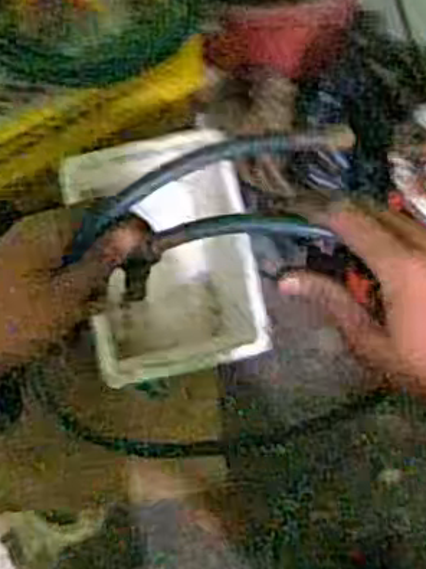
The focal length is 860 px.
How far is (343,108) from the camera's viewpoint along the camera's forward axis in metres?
1.40

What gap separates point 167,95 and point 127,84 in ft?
0.23

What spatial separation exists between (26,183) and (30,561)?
1.899 ft

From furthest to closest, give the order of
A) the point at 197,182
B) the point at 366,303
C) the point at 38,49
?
the point at 197,182, the point at 38,49, the point at 366,303

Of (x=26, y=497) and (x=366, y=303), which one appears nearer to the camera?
(x=366, y=303)

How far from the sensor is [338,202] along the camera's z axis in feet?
4.62

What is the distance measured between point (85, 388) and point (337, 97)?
624mm

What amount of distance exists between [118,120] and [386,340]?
1.04 metres

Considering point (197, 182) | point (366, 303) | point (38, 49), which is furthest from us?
point (197, 182)

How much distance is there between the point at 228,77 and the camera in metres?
1.43

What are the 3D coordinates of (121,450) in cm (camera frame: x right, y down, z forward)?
(-14.4, 25.9, 139.0)

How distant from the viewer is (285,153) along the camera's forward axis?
4.658 ft

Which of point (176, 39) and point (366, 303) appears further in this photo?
point (176, 39)

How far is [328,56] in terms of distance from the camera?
1.39m

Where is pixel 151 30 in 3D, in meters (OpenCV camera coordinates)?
(-0.100, -0.413, 1.380)

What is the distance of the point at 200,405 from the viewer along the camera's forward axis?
136.8 cm

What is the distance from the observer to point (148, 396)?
138.2cm

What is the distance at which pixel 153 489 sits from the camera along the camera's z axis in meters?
1.38

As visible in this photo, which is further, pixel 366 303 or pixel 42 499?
pixel 42 499

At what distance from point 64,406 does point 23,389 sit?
70mm

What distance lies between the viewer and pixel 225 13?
140.0cm

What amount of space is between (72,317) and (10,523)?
13.00 inches

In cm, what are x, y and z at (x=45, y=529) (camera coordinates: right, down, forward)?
(-26.0, 37.7, 138.2)
